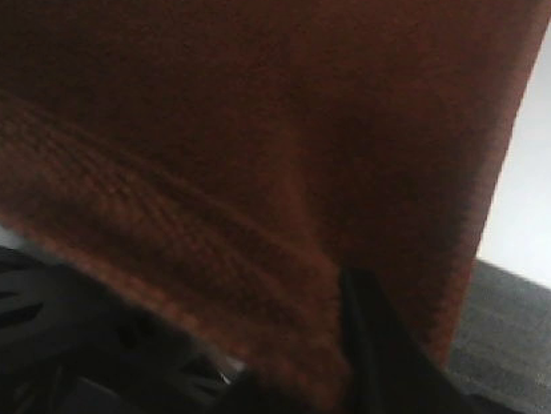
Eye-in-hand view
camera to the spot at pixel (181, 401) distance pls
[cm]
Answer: 38.3 centimetres, roughly.
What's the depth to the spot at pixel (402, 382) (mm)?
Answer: Estimated at 82 millimetres.
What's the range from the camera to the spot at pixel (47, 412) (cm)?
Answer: Depth: 39.9 centimetres.
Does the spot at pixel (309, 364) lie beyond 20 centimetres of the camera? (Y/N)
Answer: N
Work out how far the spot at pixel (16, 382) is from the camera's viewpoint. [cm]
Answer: It's roughly 35.8 centimetres from the lens.
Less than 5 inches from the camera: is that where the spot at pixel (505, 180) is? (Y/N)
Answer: N
